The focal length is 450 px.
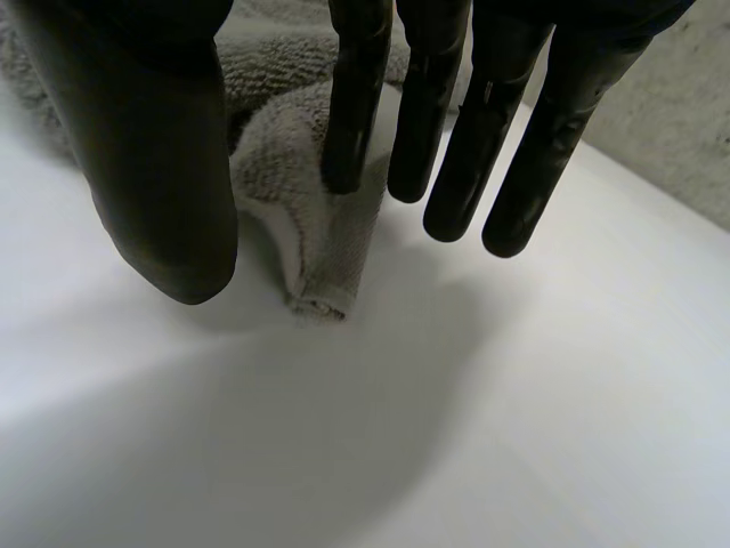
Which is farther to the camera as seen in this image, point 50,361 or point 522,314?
point 522,314

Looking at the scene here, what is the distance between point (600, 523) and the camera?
22.1 centimetres

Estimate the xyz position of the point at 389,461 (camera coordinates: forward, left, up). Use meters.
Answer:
(0.215, -0.014, -0.092)

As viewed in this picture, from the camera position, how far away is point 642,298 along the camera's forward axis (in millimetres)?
352

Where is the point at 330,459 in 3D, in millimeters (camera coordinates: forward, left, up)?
(209, 14, -88)

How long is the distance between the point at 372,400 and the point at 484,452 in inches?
2.49

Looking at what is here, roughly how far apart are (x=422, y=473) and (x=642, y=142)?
1.692 ft

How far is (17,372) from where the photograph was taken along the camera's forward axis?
0.666ft

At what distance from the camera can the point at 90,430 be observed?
7.63 inches

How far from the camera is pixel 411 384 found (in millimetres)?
246

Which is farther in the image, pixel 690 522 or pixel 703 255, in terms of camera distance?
pixel 703 255

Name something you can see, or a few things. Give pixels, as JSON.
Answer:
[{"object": "towel", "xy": [314, 246]}]

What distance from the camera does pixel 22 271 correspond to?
9.37 inches

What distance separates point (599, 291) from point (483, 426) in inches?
6.67

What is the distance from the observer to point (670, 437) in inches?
10.59

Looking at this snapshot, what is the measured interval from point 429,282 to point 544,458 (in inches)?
4.83

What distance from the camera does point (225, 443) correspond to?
20.3 centimetres

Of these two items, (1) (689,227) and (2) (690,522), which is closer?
(2) (690,522)
